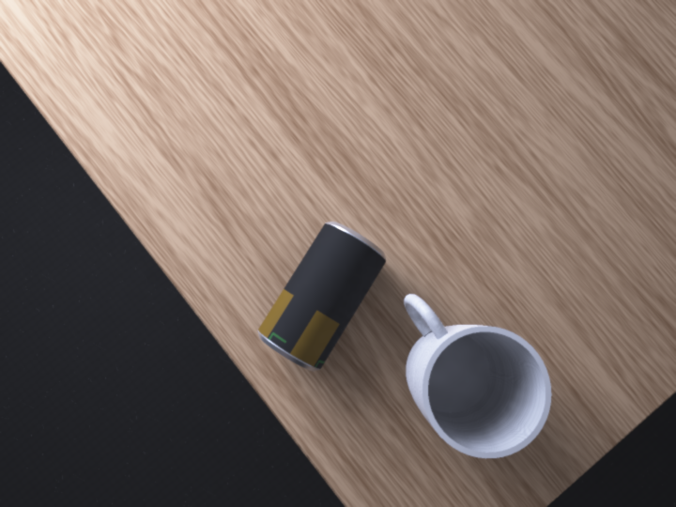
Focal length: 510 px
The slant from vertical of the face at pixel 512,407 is 2°.
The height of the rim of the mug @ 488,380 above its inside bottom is 0.117 m.
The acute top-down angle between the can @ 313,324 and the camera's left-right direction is 58°.
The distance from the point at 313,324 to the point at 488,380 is 0.185 m.
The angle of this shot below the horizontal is 84°.
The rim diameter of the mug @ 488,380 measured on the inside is 0.085 m.
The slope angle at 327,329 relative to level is 37°.
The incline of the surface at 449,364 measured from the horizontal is 0°.
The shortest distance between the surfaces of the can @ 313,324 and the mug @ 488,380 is 0.032 m.
